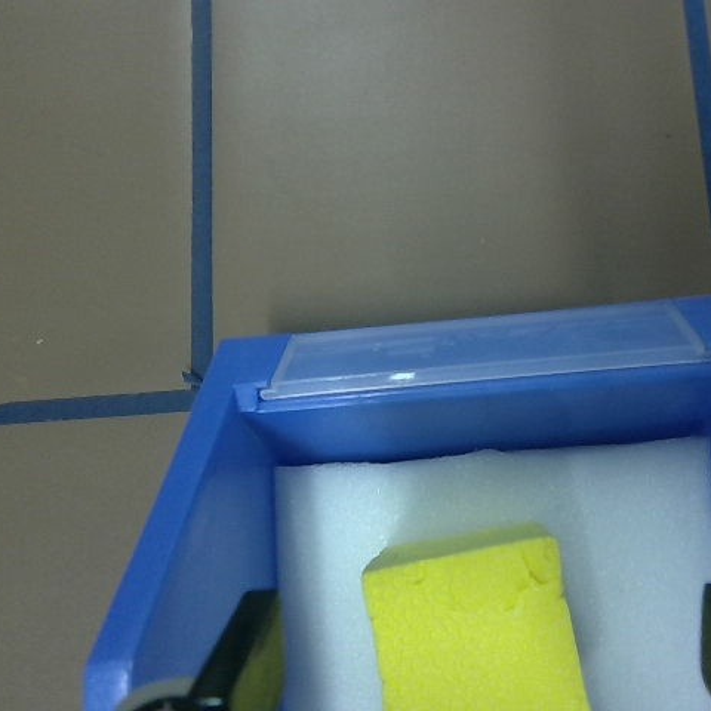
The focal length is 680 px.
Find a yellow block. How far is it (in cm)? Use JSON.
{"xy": [474, 624], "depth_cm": 19.3}
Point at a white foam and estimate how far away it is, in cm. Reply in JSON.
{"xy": [622, 505], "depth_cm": 25.4}
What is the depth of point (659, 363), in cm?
23.0
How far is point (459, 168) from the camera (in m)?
0.315
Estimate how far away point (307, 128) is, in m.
0.323
